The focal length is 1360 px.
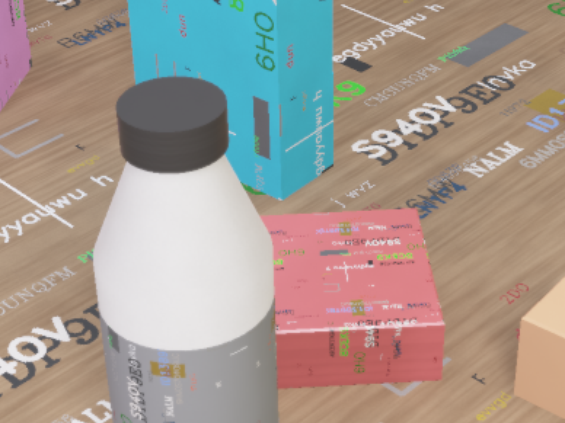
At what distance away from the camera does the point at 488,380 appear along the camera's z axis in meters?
0.510

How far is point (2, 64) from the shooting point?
2.221 feet

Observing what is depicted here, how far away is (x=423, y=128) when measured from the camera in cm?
65.9

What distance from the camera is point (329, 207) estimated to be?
60.6cm

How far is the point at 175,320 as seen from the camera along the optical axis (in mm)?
375

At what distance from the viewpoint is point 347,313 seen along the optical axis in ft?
1.640

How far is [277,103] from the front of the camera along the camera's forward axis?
58.1cm

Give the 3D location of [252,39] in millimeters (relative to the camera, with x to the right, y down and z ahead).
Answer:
(-13, -73, 573)

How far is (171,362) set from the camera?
1.259 feet

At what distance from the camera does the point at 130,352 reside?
0.388 meters
